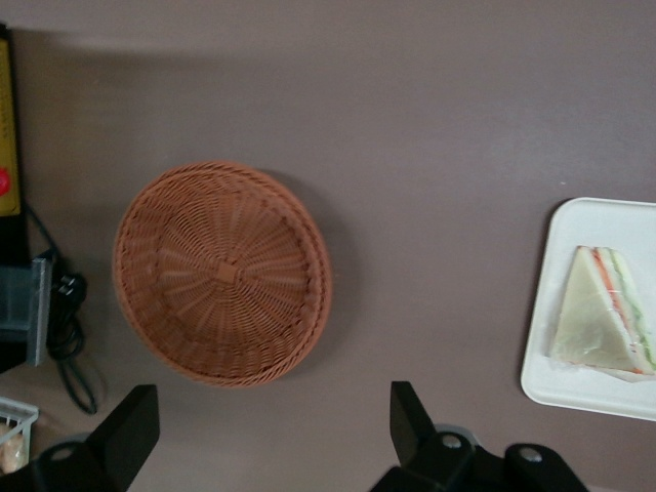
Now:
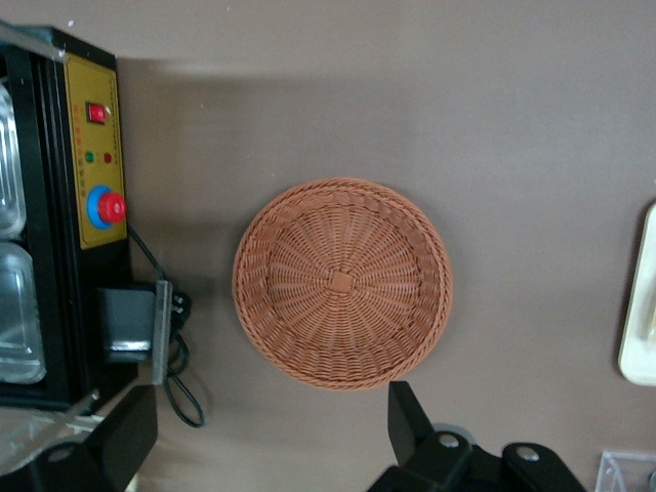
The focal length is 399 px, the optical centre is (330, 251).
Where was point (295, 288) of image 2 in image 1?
[183, 276]
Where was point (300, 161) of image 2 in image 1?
[192, 144]
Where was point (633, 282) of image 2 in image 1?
[538, 292]
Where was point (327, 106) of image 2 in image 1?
[218, 87]
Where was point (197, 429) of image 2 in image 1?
[90, 417]
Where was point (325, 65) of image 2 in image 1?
[217, 43]
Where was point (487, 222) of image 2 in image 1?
[382, 218]
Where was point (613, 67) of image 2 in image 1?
[515, 54]
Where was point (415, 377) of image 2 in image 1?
[310, 378]
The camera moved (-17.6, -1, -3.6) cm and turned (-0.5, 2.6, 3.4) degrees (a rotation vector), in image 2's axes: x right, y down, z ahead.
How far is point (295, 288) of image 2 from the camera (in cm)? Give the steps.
Same point in image 1: (183, 276)
Lens distortion: small
With the camera's turn undone = (183, 276) rotated by (0.5, -2.6, -3.4) degrees = (164, 282)
Parallax in x = 164 − 295 = -131 px
Pixels from centre = 164 − 330 = -166 px
Depth = (focal length × move right − pixels from centre × move ahead) / parallax = (399 × (-17.6) − (-166) × (-3.6)) / (-131) = (-7022.4 − 597.6) / (-131) = -7620 / (-131) = 58.2 cm
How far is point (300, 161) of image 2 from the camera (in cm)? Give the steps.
Same point in image 1: (192, 144)
Lens distortion: small
With the camera's turn undone = (192, 144) rotated by (0.5, -2.6, -3.4) degrees = (165, 147)
Parallax in x = 165 − 300 = -135 px
Pixels from centre = 165 − 330 = -165 px
Depth = (focal length × move right − pixels from centre × move ahead) / parallax = (399 × (-17.6) − (-165) × (-3.6)) / (-135) = (-7022.4 − 594) / (-135) = -7616.4 / (-135) = 56.4 cm
